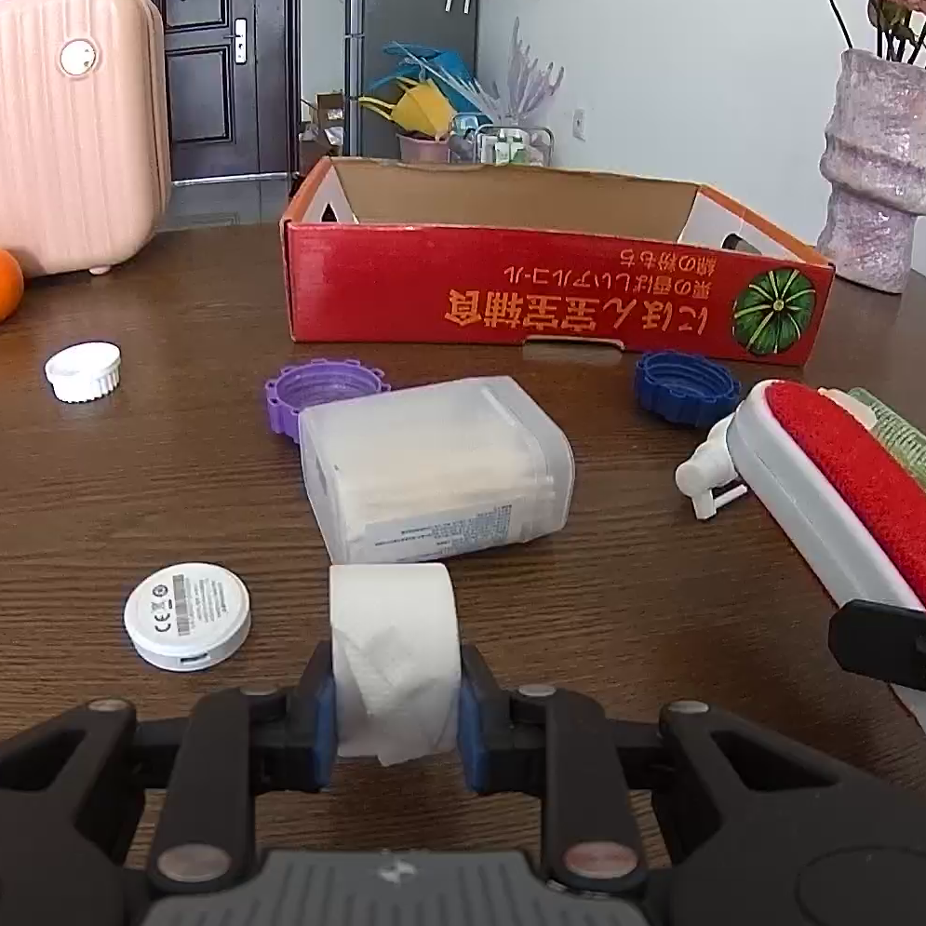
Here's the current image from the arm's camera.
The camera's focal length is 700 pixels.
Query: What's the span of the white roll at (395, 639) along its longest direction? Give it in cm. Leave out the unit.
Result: 4.0
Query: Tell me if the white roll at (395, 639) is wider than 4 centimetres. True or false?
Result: False
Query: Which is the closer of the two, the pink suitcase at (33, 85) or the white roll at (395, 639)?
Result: white roll
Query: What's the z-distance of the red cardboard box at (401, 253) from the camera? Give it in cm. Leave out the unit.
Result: 34.9
